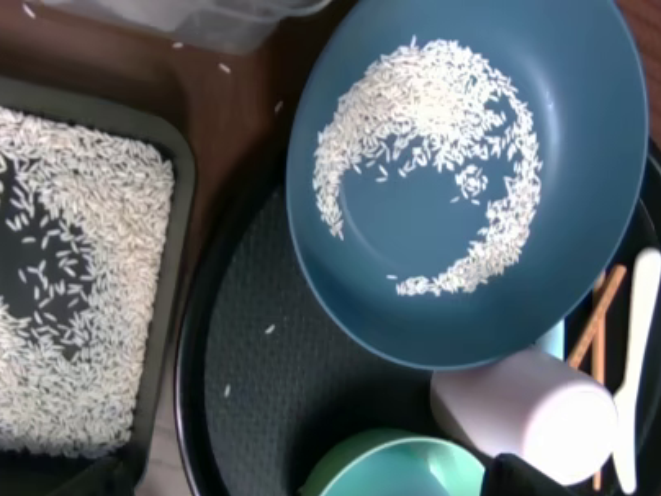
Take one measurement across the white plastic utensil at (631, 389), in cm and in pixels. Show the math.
Real size ~ 16.5 cm
Endpoints: (620, 482), (648, 248)
Size in the image = sqrt((648 - 620)**2 + (482 - 248)**2) = 236 px
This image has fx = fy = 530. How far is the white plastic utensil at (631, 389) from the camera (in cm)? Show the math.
Distance = focal length * real size / size in the image = 530 * 16.5 / 236 = 37.1 cm
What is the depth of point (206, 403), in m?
0.29
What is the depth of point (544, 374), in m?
0.27
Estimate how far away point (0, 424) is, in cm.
26.7
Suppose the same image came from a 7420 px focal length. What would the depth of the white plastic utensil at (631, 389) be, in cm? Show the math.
Distance = focal length * real size / size in the image = 7420 * 16.5 / 236 = 518.8 cm
